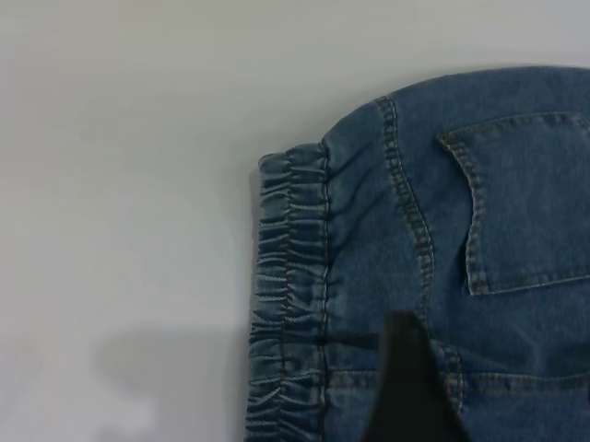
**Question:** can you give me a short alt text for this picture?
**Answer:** a blue denim garment with an elastic waistband and a pocket lying on a plain pale surface.

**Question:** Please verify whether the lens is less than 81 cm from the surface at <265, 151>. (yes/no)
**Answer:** yes

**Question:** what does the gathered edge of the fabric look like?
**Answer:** ruched, with rows of stitching

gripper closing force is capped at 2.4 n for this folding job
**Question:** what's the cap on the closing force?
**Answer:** 2.4 n

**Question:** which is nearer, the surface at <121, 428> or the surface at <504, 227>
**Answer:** the surface at <121, 428>

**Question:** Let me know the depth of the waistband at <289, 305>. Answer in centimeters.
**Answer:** 32.1 cm

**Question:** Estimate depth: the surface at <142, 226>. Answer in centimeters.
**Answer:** 33.3 cm

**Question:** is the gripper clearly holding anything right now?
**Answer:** it's hard to say, since there's only a dark blurry shape over the fabric at the bottom and no clear grip.

